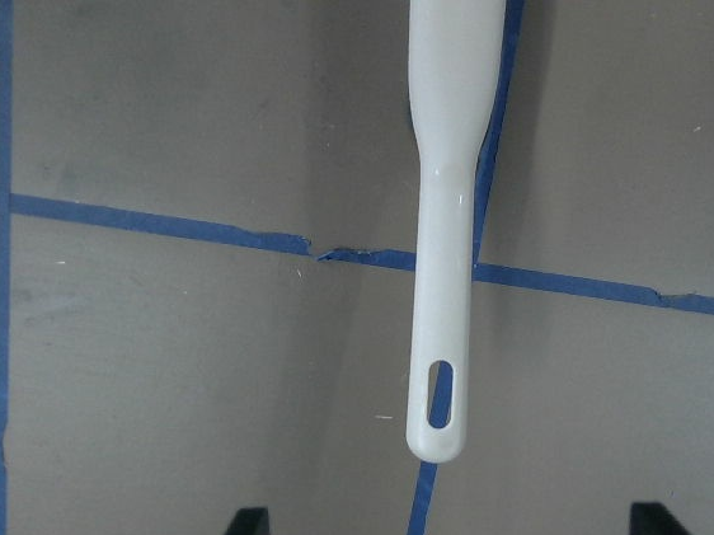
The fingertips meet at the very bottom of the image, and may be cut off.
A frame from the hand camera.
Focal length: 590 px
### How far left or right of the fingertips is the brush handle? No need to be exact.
Lining my fingers up with the brush handle takes a sideways move of 0.01 m to the right.

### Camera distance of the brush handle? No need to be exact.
The brush handle sits 0.24 m from the camera.

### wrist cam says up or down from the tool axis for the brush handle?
In the wrist camera image, pointing straight at the brush handle requires the gripper to move up.

